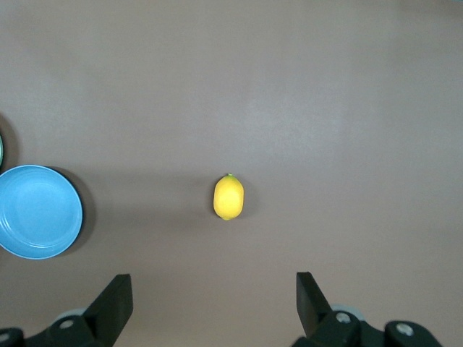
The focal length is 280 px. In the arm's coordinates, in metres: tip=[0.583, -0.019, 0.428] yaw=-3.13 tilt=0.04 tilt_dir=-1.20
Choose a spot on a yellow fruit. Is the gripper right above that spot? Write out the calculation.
Yellow fruit: at (228, 193)
Spot straight below the gripper: (228, 189)
Gap right in the picture ≈ 0.001 m
Gap up in the picture ≈ -0.008 m
Picture right, in the arm's axes = (cos(yaw), sin(yaw)) = (cos(-3.13), sin(-3.13)) = (-1.000, -0.012)
Picture up, in the arm's axes = (-sin(yaw), cos(yaw)) = (0.012, -1.000)
Move = gap right × picture right + gap up × picture up = 0.001 × (-1.000, -0.012) + (-0.008) × (0.012, -1.000) = (-0.001, 0.008) m
New position = tip + move = (0.583, -0.019) + (-0.001, 0.008) = (0.582, -0.011) m
Length of the move = √((-0.001)² + 0.008²) = 0.008 m
Lined up (within 0.02 m)? 0.008 < 0.02, so yes
